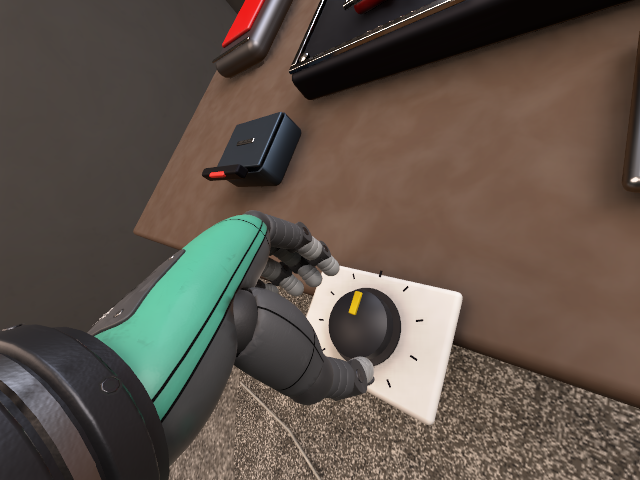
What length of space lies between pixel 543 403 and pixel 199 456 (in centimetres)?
140.6

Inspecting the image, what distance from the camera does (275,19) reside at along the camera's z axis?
0.626 metres

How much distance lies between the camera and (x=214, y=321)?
0.082m

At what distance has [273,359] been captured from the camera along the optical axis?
0.317 ft

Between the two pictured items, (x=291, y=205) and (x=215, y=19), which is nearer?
(x=291, y=205)

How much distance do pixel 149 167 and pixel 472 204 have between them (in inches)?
90.72

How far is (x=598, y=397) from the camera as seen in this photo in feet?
2.105

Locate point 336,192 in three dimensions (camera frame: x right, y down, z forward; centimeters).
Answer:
(1.9, -5.6, 32.8)

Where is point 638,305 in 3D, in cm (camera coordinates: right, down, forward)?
(17.4, 3.6, 15.2)

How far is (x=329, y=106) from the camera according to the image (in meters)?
0.406

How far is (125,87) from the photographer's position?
1862mm

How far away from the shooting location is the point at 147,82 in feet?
6.399

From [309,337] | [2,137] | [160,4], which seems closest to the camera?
[309,337]

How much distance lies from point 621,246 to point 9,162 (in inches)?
92.87

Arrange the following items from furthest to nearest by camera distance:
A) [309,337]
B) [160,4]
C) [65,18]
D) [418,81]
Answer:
[160,4] > [65,18] > [418,81] > [309,337]

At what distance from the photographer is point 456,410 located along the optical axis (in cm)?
78.9

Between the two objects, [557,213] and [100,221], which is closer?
[557,213]

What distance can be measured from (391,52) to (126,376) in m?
0.368

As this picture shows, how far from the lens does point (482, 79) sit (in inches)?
10.51

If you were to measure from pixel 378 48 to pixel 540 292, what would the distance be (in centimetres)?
29.4

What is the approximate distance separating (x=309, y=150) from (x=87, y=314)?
220.3cm

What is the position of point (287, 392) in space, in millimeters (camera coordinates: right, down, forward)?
(-13, 60, 109)
